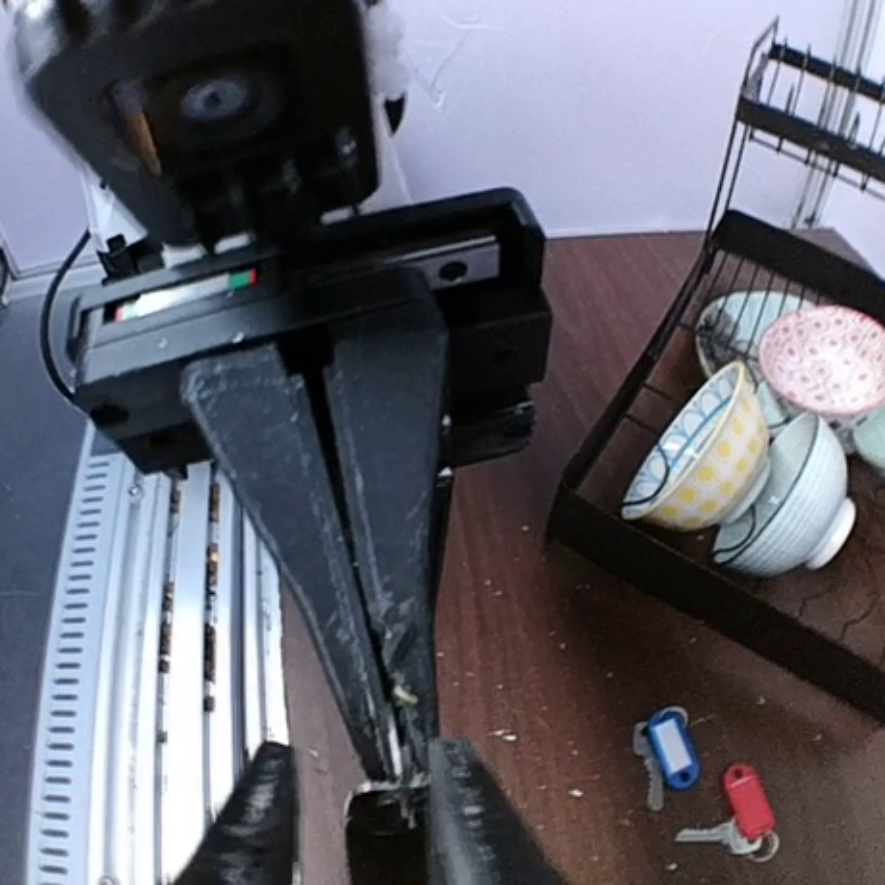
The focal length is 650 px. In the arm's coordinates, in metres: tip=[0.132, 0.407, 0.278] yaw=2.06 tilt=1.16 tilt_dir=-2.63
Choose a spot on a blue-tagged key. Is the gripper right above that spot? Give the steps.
Blue-tagged key: at (666, 726)
Spot straight below the gripper: (363, 773)
Offset right in the image: about 0.161 m
Offset up in the image: about 0.063 m
Image right, in the arm's axes = (cos(yaw), sin(yaw)) = (cos(2.06), sin(2.06)) = (-0.470, 0.883)
Image up, in the arm's axes = (-sin(yaw), cos(yaw)) = (-0.883, -0.470)
Move = offset right * image right + offset up * image up = 0.161 * (-0.470, 0.883) + 0.063 * (-0.883, -0.470) = (-0.131, 0.113) m
Target = tip + move = (0.132, 0.407) + (-0.131, 0.113) = (0.001, 0.520) m
Distance to move = sqrt((-0.131)^2 + 0.113^2) = 0.173 m
Lined up (within 0.02 m)? 0.173 >= 0.02, so no
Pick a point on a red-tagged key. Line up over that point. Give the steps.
Red-tagged key: at (749, 799)
Spot straight below the gripper: (363, 773)
Offset right in the image: about 0.206 m
Offset up in the image: about 0.009 m (as if seen from straight overhead; perspective puts the point's pixel below the landing spot)
Image right, in the arm's axes = (cos(yaw), sin(yaw)) = (cos(2.06), sin(2.06)) = (-0.470, 0.883)
Image up, in the arm's axes = (-sin(yaw), cos(yaw)) = (-0.883, -0.470)
Move = offset right * image right + offset up * image up = 0.206 * (-0.470, 0.883) + 0.009 * (-0.883, -0.470) = (-0.105, 0.178) m
Target = tip + move = (0.132, 0.407) + (-0.105, 0.178) = (0.027, 0.585) m
Distance to move = sqrt((-0.105)^2 + 0.178^2) = 0.207 m
Lined up before moving (within 0.02 m)? 0.207 >= 0.02, so no
